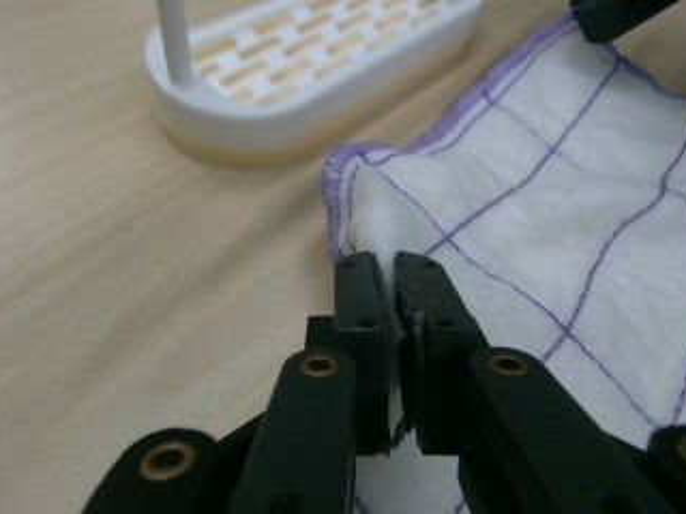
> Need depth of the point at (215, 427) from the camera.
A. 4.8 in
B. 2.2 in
A. 4.8 in
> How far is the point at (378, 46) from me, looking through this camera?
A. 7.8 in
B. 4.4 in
A. 7.8 in
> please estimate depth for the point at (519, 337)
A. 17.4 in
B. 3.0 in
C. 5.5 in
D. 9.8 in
C. 5.5 in
